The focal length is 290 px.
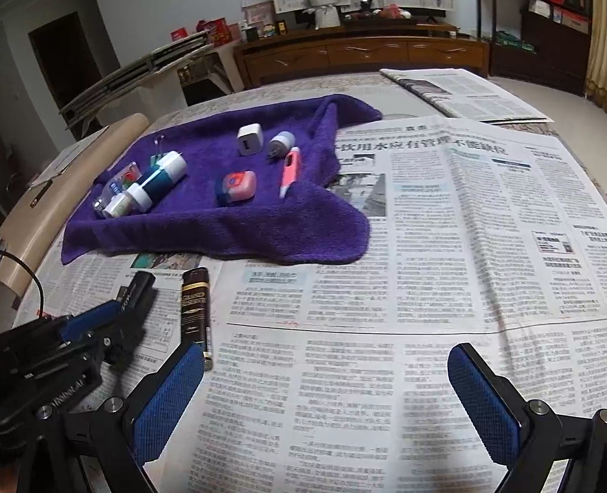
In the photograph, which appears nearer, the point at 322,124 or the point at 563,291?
the point at 563,291

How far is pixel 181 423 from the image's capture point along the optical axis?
141mm

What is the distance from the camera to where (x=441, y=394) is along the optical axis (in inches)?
4.86

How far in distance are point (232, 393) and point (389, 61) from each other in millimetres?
2102

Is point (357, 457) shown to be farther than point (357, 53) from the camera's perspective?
No

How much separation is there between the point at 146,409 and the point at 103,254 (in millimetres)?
283

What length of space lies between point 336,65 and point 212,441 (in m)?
2.12

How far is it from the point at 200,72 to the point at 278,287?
7.297ft

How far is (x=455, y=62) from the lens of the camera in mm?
1485

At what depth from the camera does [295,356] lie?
0.16 m

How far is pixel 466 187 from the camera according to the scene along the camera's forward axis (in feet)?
0.70

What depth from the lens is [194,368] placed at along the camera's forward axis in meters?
0.10

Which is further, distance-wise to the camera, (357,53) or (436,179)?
(357,53)

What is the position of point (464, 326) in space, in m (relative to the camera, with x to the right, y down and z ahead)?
(0.094, 0.046, 0.145)

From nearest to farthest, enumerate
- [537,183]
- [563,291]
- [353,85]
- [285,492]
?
[285,492]
[563,291]
[537,183]
[353,85]

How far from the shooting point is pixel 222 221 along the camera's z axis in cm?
20.4

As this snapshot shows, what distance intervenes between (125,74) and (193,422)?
1.56 meters

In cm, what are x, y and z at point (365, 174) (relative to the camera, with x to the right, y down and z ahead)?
(5.7, -6.7, 25.5)

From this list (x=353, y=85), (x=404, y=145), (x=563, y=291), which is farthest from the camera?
(x=353, y=85)

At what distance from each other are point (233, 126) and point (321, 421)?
35.8 centimetres

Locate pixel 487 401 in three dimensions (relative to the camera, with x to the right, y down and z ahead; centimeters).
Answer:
(5.6, 4.7, 6.5)

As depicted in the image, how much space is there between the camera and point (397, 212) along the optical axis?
0.708ft

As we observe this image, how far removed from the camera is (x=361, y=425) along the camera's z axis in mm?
124
